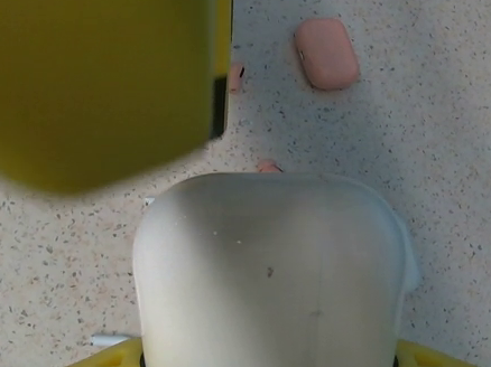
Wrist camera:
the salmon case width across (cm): 4.4
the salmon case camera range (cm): 34.1
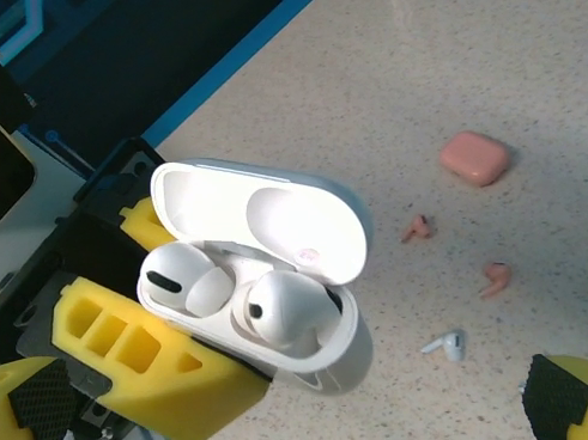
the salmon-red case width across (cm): 5.6
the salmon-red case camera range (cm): 43.0
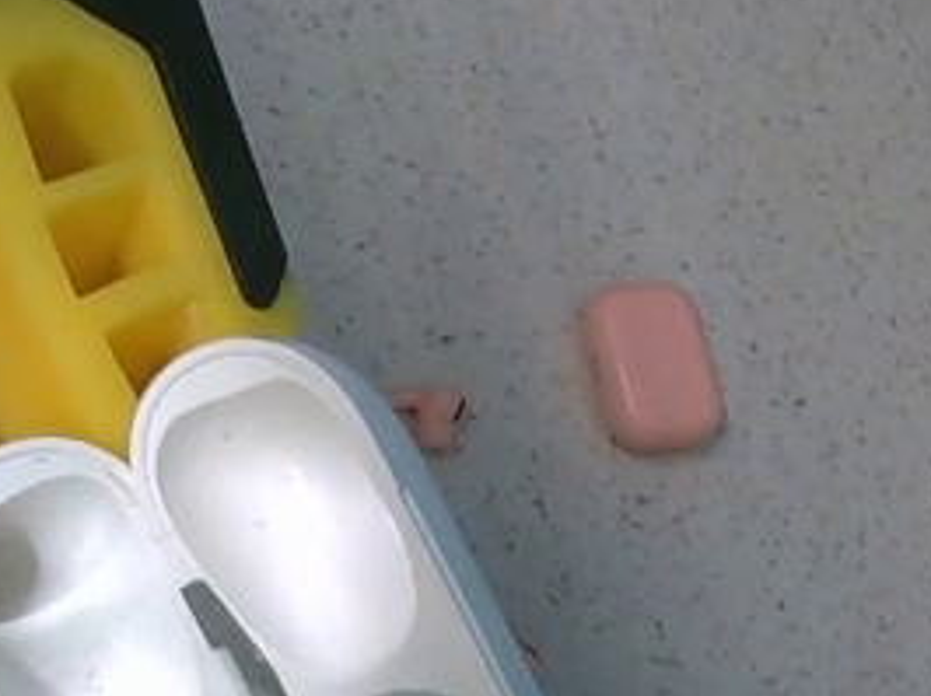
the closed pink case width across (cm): 4.4
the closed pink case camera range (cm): 46.2
